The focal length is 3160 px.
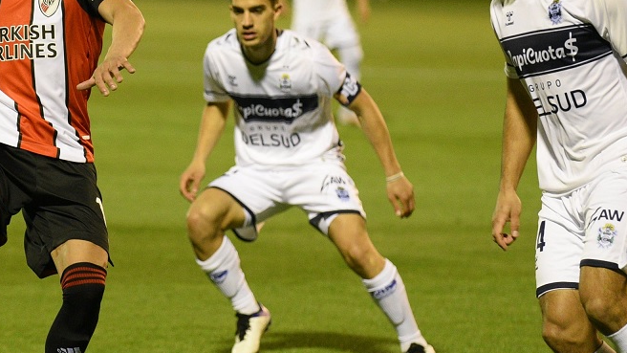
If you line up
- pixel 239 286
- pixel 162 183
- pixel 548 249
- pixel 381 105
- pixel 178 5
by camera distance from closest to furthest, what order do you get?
pixel 548 249 → pixel 239 286 → pixel 162 183 → pixel 381 105 → pixel 178 5

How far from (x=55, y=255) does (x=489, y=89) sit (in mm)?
28924

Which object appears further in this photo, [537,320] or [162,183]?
[162,183]

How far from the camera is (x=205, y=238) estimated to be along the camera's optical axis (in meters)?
13.8

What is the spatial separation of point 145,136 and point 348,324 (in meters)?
14.4

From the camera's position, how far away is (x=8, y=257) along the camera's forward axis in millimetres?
18421

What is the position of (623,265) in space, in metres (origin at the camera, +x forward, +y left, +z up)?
(9.32, -0.91, -0.26)

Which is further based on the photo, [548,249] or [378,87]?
[378,87]

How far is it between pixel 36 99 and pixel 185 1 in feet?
205

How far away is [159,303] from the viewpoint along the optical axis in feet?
52.5

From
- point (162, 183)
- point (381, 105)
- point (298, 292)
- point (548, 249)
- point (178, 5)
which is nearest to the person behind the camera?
point (548, 249)

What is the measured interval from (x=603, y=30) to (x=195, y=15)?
2109 inches

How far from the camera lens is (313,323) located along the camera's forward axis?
604 inches

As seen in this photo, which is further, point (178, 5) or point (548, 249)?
point (178, 5)

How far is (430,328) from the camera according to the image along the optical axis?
15.1 meters

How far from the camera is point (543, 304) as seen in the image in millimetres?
9738

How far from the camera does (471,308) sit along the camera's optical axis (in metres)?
16.0

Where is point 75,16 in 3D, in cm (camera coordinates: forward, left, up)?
(1039, 78, 53)

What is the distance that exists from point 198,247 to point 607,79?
440cm

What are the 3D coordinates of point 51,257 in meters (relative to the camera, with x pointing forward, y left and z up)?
(10.45, 0.87, -0.27)

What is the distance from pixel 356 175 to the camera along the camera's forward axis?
2518cm

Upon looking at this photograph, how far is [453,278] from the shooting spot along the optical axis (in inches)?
691

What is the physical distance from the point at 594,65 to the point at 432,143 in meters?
19.5
